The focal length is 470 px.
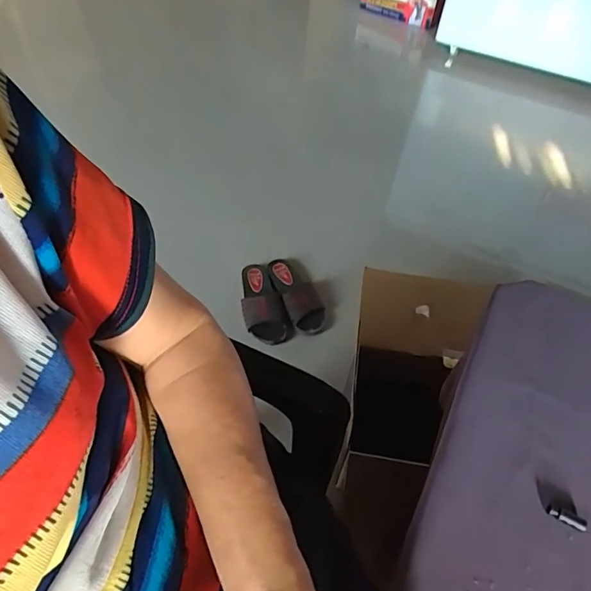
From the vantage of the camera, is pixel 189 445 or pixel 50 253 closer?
pixel 50 253

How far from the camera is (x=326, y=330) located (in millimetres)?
1043

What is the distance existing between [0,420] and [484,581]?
30.0cm

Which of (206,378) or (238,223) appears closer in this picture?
(206,378)

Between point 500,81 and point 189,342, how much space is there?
89.22 inches

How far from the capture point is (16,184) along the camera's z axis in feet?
0.653

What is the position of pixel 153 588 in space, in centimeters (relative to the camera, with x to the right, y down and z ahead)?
(-8.3, 17.2, 27.3)

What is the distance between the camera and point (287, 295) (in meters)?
1.061

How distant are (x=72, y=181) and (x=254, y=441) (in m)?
0.192

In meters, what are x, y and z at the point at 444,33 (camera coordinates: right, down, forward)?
(0.694, -1.223, 2.168)

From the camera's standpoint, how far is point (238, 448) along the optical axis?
29.6 centimetres

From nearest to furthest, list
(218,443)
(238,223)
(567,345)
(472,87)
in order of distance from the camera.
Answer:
(218,443) → (567,345) → (238,223) → (472,87)

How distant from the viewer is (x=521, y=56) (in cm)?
183.0

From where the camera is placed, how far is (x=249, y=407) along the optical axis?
12.68 inches

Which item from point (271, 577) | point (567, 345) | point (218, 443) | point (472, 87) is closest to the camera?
point (271, 577)

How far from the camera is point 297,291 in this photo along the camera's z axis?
113.0 centimetres

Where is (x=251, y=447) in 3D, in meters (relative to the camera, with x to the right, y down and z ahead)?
(-0.029, 0.099, 0.304)

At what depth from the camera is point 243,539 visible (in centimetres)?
26.5

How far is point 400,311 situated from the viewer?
91.0 centimetres

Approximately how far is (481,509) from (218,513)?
0.621ft

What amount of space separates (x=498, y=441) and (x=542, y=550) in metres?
0.078

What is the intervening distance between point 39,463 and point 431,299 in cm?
78.1

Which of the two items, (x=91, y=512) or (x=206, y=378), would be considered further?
(x=206, y=378)
